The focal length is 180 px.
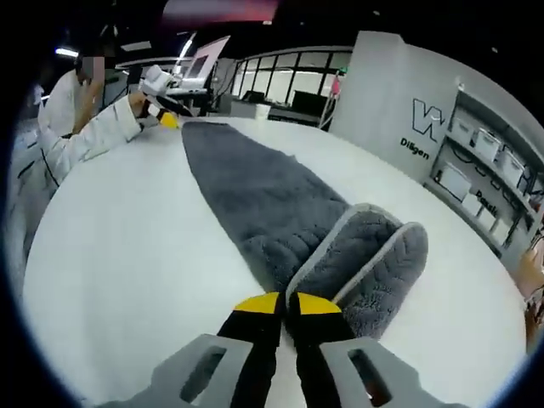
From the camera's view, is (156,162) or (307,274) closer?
(307,274)

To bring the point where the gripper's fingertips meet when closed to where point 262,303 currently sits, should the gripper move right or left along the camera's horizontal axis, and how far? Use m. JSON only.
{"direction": "left", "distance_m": 0.022}

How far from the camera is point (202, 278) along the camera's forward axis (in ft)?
0.42

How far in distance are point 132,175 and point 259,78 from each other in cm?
598.3

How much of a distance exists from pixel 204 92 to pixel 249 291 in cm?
68.9

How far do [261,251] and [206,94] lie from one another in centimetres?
69.0

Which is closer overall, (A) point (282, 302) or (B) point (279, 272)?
(A) point (282, 302)

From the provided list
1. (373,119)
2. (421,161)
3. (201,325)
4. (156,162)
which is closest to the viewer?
(201,325)

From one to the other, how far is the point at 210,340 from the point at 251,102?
2.93m

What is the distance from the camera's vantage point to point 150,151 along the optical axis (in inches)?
11.64

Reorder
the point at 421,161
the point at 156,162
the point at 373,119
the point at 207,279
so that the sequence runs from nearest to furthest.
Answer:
the point at 207,279, the point at 156,162, the point at 421,161, the point at 373,119

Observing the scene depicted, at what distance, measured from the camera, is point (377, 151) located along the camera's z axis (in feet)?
7.37

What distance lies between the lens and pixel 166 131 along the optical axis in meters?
0.43

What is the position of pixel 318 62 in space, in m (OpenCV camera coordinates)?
(0.828, -3.375, 2.963)

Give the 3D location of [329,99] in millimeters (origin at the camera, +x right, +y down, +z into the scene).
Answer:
(725, -1702, 2287)

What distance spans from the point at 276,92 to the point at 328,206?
16.802ft

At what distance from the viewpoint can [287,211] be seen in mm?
206

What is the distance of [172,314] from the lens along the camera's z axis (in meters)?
0.09

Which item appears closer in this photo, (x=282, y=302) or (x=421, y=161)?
(x=282, y=302)

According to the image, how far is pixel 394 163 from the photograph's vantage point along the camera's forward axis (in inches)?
82.34

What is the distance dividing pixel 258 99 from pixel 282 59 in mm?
2377

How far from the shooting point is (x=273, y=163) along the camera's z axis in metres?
0.30

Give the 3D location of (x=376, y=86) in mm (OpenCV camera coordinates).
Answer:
(1383, -1824, 1866)

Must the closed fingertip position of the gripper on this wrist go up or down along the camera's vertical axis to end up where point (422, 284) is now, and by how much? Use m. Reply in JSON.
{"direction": "down", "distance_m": 0.039}

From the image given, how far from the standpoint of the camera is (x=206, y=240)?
0.524 feet

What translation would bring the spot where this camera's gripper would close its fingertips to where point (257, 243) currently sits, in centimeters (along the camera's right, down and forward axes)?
(-3.3, -2.7, 3.3)

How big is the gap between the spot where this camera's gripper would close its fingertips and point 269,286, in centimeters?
2.3
